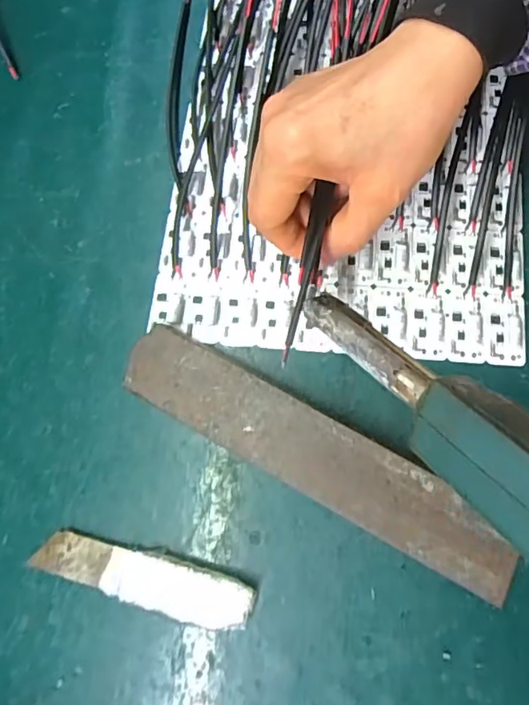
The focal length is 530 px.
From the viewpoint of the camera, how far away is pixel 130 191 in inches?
12.35

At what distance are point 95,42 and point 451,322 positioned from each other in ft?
0.92

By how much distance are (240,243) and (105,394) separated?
0.10 metres

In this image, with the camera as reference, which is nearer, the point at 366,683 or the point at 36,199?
the point at 366,683

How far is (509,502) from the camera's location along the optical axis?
16.6 cm

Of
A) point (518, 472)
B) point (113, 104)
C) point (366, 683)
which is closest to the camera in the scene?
point (518, 472)

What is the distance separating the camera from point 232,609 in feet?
0.95

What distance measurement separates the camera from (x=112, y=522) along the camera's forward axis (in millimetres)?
309

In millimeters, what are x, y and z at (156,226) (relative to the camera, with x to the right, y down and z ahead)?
(-59, -78, 310)

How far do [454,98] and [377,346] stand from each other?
0.363 ft

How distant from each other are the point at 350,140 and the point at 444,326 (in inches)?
4.58

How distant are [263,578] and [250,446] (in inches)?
2.37

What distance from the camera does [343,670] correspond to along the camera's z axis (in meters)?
0.29

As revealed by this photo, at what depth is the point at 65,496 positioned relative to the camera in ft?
1.03

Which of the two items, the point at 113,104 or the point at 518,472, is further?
the point at 113,104

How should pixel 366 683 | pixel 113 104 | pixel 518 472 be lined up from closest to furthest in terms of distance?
pixel 518 472
pixel 366 683
pixel 113 104

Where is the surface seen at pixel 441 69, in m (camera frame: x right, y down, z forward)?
(0.073, -0.118, 0.188)

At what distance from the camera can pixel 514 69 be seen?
0.23 m

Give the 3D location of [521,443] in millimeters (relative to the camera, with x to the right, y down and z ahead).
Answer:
(79, 25, 165)

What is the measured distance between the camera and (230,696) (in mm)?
299

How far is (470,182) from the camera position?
26.7 cm

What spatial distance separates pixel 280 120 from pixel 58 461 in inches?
8.17
